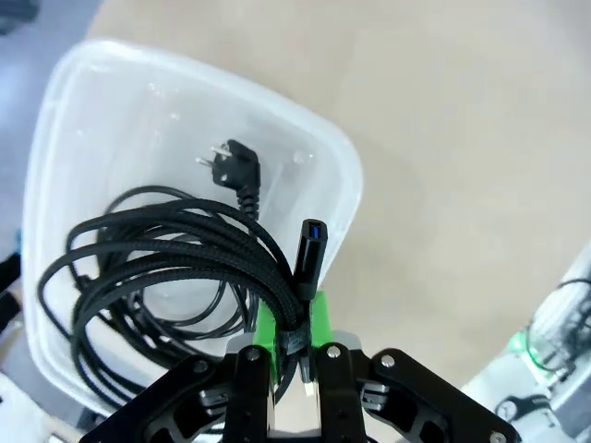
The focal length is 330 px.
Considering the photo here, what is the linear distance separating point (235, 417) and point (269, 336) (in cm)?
4.2

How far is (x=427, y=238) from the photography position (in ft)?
1.008

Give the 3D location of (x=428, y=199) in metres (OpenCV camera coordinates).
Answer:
(0.125, -0.026, 0.294)

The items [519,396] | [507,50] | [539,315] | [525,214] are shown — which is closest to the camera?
[507,50]

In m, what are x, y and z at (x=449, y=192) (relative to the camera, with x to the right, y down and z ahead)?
(0.145, -0.033, 0.290)

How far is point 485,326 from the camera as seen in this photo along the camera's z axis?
34.2cm

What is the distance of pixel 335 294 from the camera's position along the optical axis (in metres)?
0.334

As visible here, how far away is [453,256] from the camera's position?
312 millimetres

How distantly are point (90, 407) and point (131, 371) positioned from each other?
9.9 cm

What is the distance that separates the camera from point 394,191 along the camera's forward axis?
293 millimetres

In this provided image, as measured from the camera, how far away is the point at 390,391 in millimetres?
95

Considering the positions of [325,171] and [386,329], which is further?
[386,329]

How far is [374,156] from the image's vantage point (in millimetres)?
283

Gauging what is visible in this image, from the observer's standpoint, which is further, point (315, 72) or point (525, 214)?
point (525, 214)

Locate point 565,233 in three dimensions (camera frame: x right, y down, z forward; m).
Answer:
(0.313, 0.007, 0.296)

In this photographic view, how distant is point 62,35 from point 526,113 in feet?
5.297

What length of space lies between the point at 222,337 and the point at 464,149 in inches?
12.15

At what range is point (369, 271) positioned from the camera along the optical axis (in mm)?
322

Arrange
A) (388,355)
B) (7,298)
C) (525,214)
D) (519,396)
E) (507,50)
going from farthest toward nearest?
(7,298)
(519,396)
(525,214)
(507,50)
(388,355)

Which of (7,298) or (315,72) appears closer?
(315,72)

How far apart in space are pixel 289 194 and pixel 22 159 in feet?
5.439

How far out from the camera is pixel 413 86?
0.259 meters

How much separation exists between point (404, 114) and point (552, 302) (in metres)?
0.515
